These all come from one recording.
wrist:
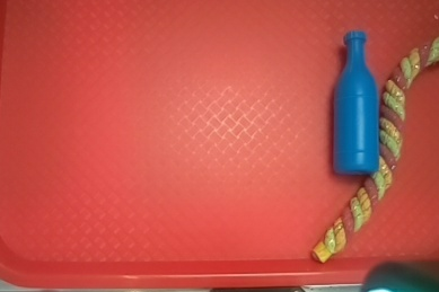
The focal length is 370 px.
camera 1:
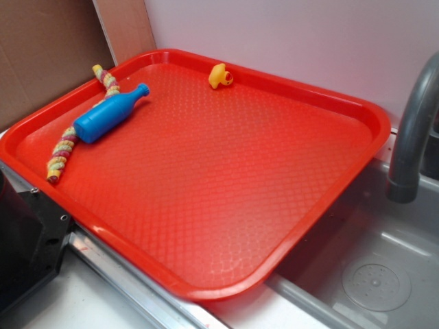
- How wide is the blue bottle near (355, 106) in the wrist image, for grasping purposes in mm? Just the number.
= 31
